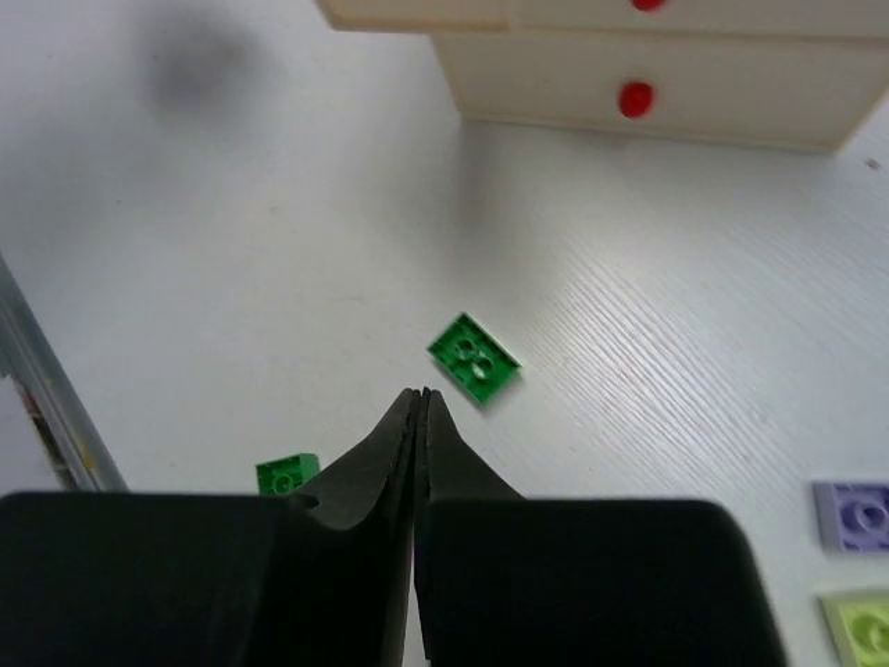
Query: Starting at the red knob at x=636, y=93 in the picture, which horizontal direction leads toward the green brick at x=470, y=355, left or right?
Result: left
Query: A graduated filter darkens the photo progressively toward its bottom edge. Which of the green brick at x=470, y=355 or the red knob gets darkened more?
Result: the green brick
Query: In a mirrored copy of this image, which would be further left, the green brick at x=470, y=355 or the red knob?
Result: the red knob
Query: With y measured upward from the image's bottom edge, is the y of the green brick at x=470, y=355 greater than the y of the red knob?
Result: no
